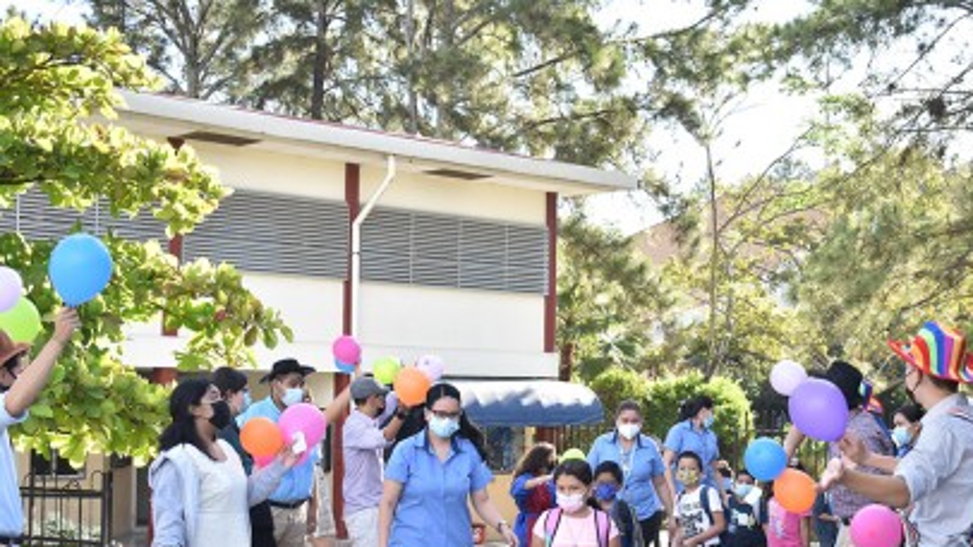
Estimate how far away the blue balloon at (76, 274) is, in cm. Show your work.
Opposite edges: (77, 233), (77, 307)
Actual size ≈ 28.8 cm
Size in pixels = 307 - 233 = 74 px
Focal length ≈ 1610 px
Depth = focal length · actual size / size in pixels = 1610 · 28.8 / 74 = 626.6 cm
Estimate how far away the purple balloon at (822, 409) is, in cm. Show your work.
Opposite edges: (818, 377), (818, 440)
Actual size ≈ 23.7 cm
Size in pixels = 440 - 377 = 63 px
Depth = focal length · actual size / size in pixels = 1610 · 23.7 / 63 = 605.7 cm
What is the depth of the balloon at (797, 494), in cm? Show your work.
Opposite edges: (795, 468), (796, 514)
Actual size ≈ 18.6 cm
Size in pixels = √((796 - 795)² + (514 - 468)²) = 46 px
Depth = focal length · actual size / size in pixels = 1610 · 18.6 / 46 = 651.0 cm
